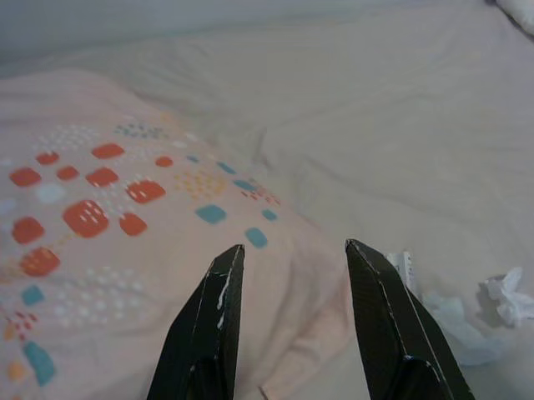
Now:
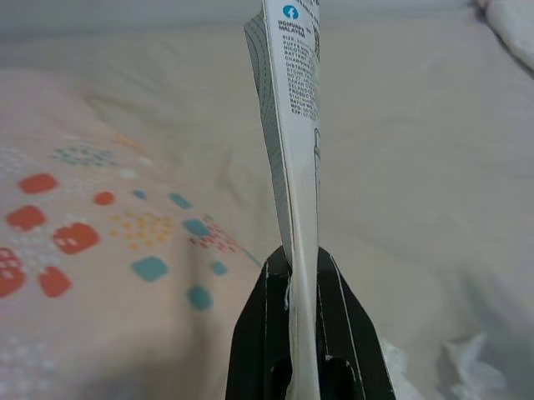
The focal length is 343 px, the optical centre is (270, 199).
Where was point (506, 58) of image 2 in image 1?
[518, 35]
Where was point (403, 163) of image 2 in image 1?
[425, 133]
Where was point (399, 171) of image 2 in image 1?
[422, 140]
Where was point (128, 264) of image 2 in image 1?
[193, 210]
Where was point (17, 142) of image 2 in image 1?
[84, 122]
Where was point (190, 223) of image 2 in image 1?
[239, 182]
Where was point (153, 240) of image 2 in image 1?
[211, 192]
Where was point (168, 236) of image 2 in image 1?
[222, 189]
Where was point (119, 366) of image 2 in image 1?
[195, 288]
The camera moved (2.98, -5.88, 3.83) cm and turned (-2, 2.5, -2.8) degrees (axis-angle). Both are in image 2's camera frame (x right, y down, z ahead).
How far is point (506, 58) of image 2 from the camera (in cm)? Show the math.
In image 1: (518, 35)
Lens distortion: small
Without the rotation = (518, 35) rotated by (2, -2.5, 2.8) degrees = (508, 37)
Parallax in y = 37 - 58 = -21 px
Pixels from centre = 37 - 199 = -162 px
Depth = (focal length · move down - pixels from centre · move ahead) / parallax = (343 · (-5.88) - (-162) · 3.83) / (-21) = (-2016.84 - (-620.46)) / (-21) = -1396.38 / (-21) = 66.5 cm
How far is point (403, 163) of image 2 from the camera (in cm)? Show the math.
In image 1: (425, 133)
Lens distortion: small
Without the rotation = (425, 133) rotated by (2, -2.5, 2.8) degrees = (412, 129)
Parallax in y = 129 - 163 = -34 px
Pixels from centre = 129 - 199 = -70 px
Depth = (focal length · move down - pixels from centre · move ahead) / parallax = (343 · (-5.88) - (-70) · 3.83) / (-34) = (-2016.84 - (-268.1)) / (-34) = -1748.74 / (-34) = 51.4 cm
